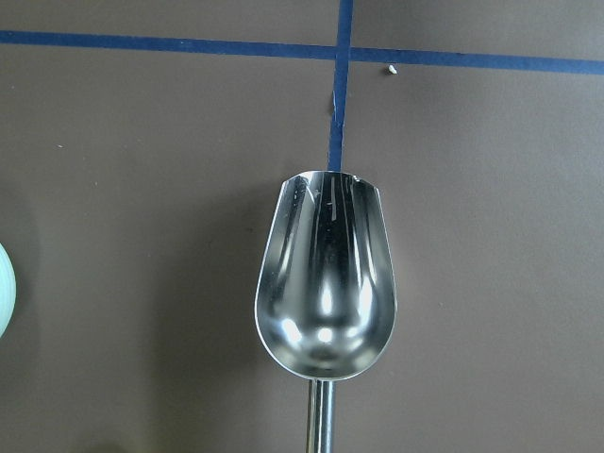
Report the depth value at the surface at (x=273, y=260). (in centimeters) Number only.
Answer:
31.4
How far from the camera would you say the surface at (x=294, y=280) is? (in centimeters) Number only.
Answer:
30.9
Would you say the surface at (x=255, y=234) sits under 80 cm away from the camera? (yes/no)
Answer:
Yes.
